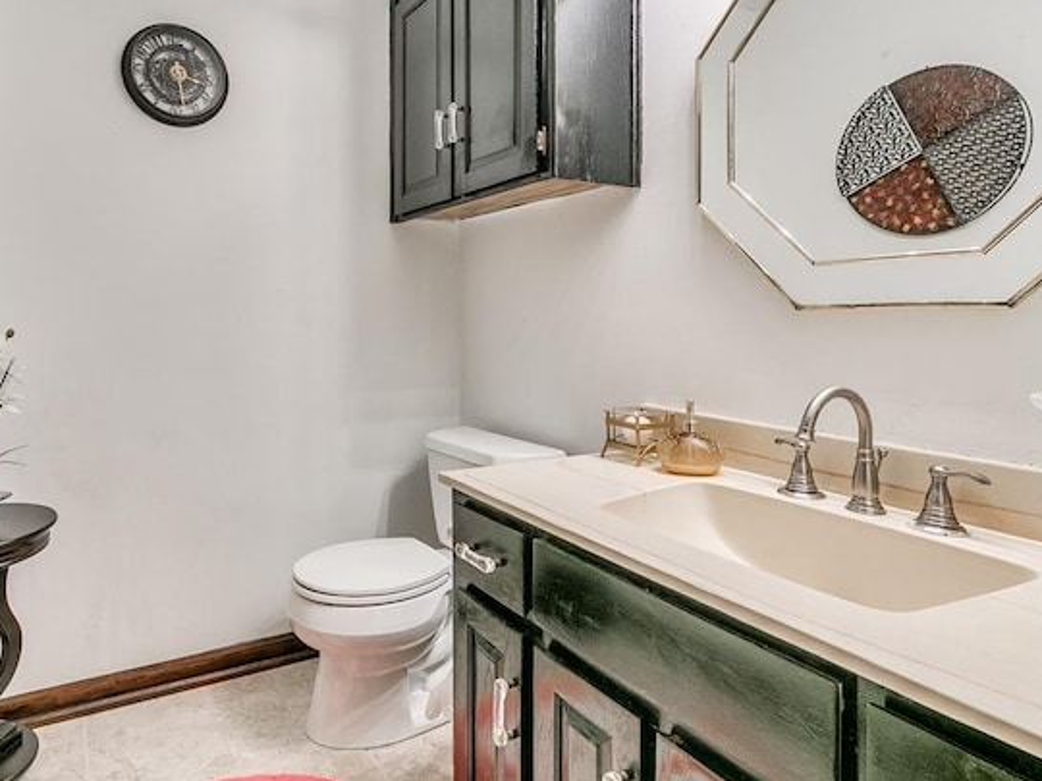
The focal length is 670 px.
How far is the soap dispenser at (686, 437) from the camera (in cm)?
132.6
